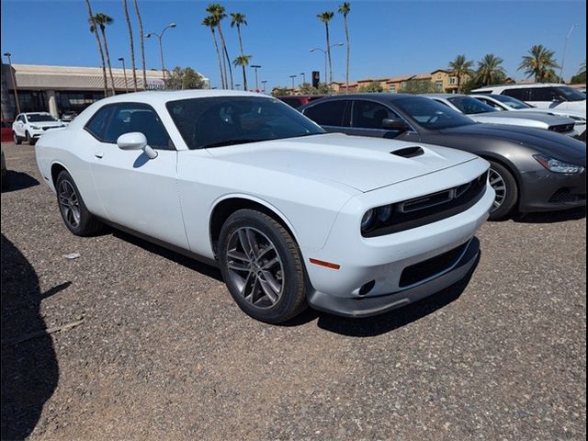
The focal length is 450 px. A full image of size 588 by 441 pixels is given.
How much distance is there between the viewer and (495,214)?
5.03m

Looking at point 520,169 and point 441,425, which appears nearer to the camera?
point 441,425

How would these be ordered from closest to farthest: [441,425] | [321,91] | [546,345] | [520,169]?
1. [441,425]
2. [546,345]
3. [520,169]
4. [321,91]

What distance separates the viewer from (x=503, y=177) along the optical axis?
491cm

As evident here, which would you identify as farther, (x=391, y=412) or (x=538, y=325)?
(x=538, y=325)

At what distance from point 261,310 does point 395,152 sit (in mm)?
1429

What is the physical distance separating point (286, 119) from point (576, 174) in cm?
313

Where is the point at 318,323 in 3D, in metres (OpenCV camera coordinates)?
(0.17, 0.71, 3.06)

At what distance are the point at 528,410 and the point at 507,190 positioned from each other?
3.23m

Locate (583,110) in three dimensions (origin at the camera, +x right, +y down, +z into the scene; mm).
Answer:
(7154, -2710, 11039)

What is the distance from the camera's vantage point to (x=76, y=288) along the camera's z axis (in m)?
3.73

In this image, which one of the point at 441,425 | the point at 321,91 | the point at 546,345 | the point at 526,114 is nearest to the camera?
the point at 441,425

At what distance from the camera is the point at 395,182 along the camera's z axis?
102 inches

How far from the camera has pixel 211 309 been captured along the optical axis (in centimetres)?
327

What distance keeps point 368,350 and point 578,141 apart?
4.40 metres

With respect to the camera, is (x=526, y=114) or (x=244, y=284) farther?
(x=526, y=114)

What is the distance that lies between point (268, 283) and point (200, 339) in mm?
568

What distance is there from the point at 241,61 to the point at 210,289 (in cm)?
5621

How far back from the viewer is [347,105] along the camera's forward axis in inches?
250

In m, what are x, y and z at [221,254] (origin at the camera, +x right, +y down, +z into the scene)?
(-0.51, 0.24, 3.18)

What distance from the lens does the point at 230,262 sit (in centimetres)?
315

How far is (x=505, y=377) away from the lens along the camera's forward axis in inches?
95.3

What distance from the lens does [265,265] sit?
2924 millimetres
